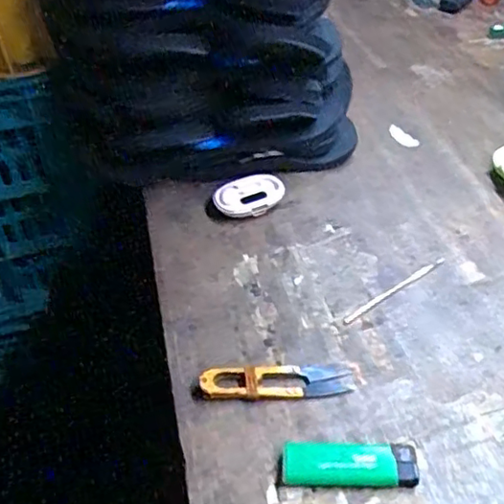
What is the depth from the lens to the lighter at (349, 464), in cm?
37.1
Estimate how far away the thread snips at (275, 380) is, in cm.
41.4
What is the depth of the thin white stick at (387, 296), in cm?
47.9
